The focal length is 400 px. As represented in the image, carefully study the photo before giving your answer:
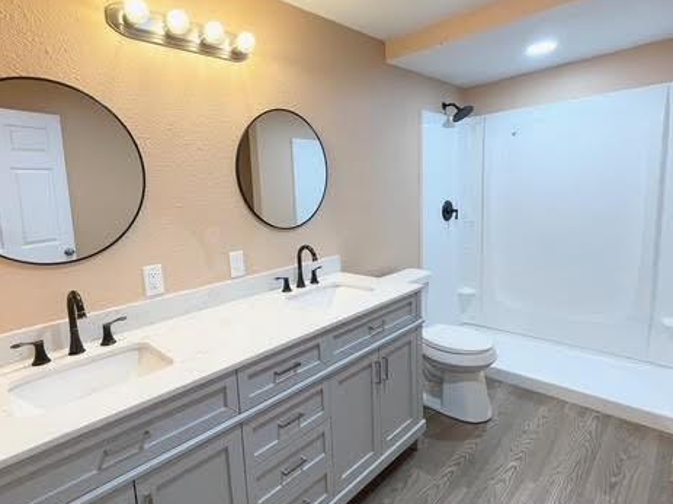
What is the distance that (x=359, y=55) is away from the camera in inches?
93.0

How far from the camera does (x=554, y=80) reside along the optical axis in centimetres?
299

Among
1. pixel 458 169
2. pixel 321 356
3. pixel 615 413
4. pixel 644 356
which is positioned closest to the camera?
pixel 321 356

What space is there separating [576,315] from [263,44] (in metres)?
2.88

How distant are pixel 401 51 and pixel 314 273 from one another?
4.92 feet

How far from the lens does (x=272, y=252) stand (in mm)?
1973

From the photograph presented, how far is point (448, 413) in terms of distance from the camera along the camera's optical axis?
2417 millimetres

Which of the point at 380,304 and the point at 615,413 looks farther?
the point at 615,413

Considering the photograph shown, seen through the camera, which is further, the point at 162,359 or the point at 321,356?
the point at 321,356

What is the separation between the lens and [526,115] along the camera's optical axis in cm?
311

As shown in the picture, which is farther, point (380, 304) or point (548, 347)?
point (548, 347)

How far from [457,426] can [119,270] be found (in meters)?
1.95

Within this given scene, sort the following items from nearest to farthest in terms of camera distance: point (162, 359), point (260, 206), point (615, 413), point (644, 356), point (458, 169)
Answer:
point (162, 359) < point (260, 206) < point (615, 413) < point (644, 356) < point (458, 169)

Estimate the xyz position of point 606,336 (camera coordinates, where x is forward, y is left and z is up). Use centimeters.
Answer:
(303, -190, -59)

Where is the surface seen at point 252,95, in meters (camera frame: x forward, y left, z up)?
(1.82, 0.40, 0.74)

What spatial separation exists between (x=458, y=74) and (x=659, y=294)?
6.53 ft

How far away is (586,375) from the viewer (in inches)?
108

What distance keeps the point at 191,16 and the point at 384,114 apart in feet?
4.46

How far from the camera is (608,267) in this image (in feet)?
9.75

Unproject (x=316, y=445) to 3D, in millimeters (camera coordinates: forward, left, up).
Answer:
(1507, 84, -723)

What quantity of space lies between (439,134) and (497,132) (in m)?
0.51

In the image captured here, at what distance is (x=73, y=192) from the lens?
132 cm

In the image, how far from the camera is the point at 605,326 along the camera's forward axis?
3029 mm
